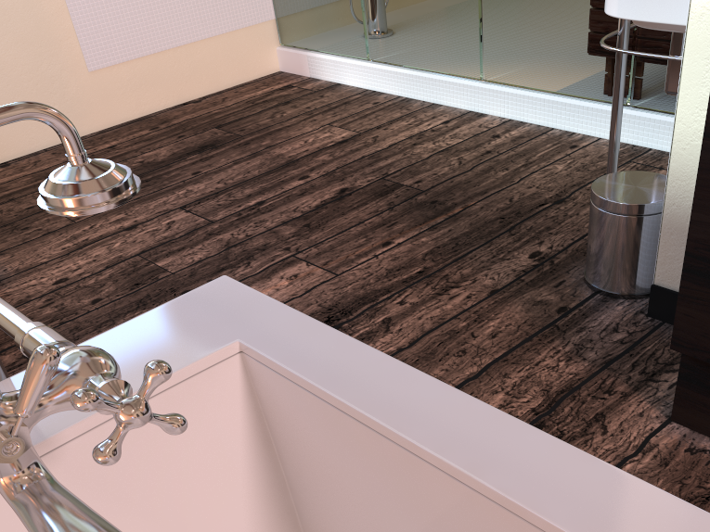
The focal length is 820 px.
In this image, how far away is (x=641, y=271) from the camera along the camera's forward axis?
2.10m

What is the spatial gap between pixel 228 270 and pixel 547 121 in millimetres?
1526

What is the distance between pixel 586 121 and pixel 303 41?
5.54ft

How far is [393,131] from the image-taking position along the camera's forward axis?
3.48 meters

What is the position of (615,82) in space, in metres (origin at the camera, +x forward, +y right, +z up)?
(2.17, 0.68, 0.48)

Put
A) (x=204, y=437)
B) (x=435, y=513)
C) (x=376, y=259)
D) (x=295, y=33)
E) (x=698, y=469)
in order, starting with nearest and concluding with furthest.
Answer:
(x=435, y=513) → (x=204, y=437) → (x=698, y=469) → (x=376, y=259) → (x=295, y=33)

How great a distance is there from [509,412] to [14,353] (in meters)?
1.34

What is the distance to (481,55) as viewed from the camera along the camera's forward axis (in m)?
3.48

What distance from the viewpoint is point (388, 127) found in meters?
3.53

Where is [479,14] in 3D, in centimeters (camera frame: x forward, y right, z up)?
(340, 50, 101)

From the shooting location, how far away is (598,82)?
3115 mm

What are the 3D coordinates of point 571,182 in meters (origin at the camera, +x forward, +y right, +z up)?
(2.84, 0.74, 0.29)

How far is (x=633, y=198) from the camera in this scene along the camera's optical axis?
2.03 meters

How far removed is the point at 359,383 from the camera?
0.83m

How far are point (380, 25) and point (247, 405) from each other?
315 centimetres

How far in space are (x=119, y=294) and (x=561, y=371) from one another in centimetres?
132

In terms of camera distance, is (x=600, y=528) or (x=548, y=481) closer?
(x=600, y=528)

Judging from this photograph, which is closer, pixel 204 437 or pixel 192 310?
pixel 204 437

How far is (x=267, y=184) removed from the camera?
3.10 metres

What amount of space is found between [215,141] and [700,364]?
248 centimetres

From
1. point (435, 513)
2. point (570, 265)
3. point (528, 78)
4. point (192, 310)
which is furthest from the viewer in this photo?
point (528, 78)

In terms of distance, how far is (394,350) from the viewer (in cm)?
205
